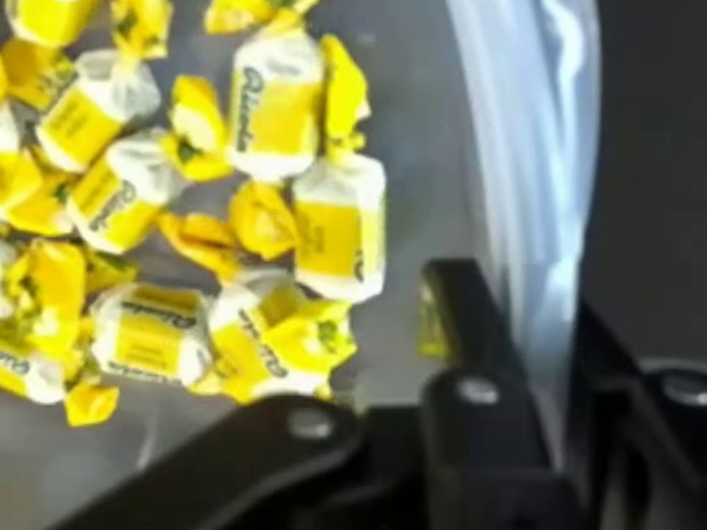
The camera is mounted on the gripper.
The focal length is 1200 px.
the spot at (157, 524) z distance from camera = 104 mm
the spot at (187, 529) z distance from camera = 104 mm
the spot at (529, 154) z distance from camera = 161 mm
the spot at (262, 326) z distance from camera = 207 mm
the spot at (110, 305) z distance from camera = 215 mm
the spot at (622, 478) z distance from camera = 137 mm
